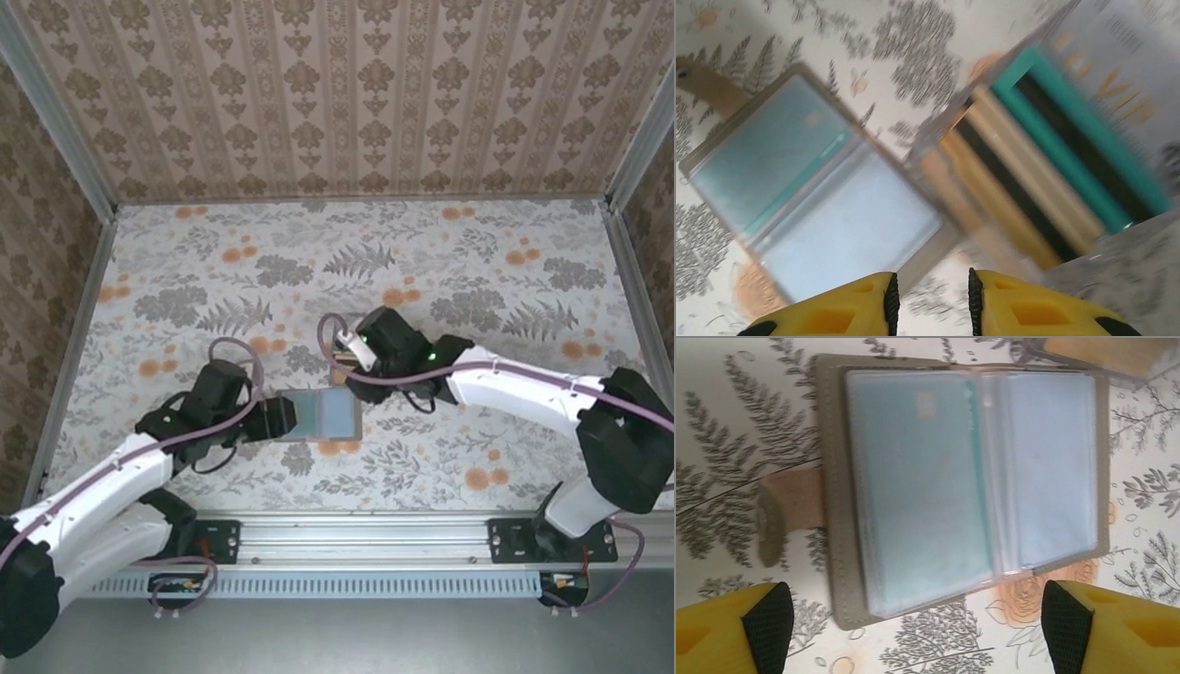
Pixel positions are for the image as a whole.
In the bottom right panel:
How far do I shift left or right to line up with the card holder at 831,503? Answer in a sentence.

I need to move sideways to line up with the card holder at 831,503, and the move is 0.03 m to the left.

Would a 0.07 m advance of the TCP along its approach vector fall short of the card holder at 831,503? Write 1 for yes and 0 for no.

0

